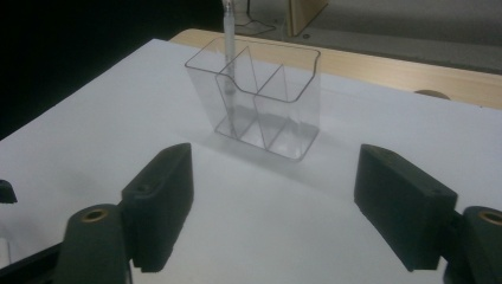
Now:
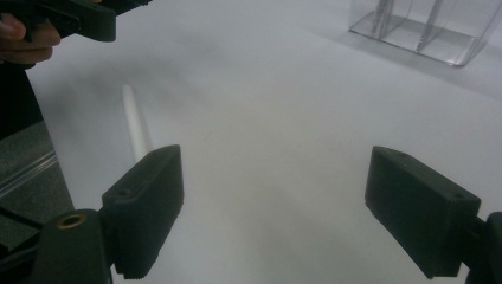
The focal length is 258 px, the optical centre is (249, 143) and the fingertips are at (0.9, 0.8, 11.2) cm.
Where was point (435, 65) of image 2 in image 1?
[280, 161]
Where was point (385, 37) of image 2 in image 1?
[242, 136]
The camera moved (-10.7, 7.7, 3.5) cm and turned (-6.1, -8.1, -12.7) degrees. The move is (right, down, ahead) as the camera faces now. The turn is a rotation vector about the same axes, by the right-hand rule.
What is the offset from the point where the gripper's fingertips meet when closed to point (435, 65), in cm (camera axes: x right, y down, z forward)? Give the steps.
Same point in image 1: (280, 161)
Lens distortion: small
With the camera's turn undone = (280, 161) rotated by (6.1, 8.1, 12.7) degrees = (316, 144)
Shift in x = 316 - 435 = -119 px
Pixels from centre = 316 - 249 = 67 px
Depth = (focal length × move right - pixels from centre × move ahead) / shift = (258 × (-10.7) - 67 × 3.5) / (-119) = (-2760.6 - 234.5) / (-119) = -2995.1 / (-119) = 25.2 cm
Right of the camera = (x - centre x) × depth / focal length = (435 - 249) × 25.2 / 258 = 18.2 cm
Down from the camera = (y - centre y) × depth / focal length = (65 - 143) × 25.2 / 258 = -7.6 cm
Offset = (right, down, depth) - fingertips = (18.2, -7.6, 25.2) - (0.9, 0.8, 11.2) = (17.3, -8.4, 14.0) cm
Would closing now pinch that exact spot? no
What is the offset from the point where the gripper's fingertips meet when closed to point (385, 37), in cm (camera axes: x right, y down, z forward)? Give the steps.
Same point in image 1: (242, 136)
Lens distortion: small
With the camera's turn undone = (242, 136) rotated by (6.1, 8.1, 12.7) degrees = (283, 111)
Shift in x = 283 - 385 = -102 px
Pixels from centre = 283 - 249 = 34 px
Depth = (focal length × move right - pixels from centre × move ahead) / shift = (258 × (-10.7) - 34 × 3.5) / (-102) = (-2760.6 - 119) / (-102) = -2879.6 / (-102) = 28.2 cm
Right of the camera ≈ 15.0 cm
Down from the camera ≈ -11.7 cm
Offset = (right, down, depth) - fingertips = (15.0, -11.7, 28.2) - (0.9, 0.8, 11.2) = (14.1, -12.5, 17.0) cm
Would closing now pinch that exact spot? no
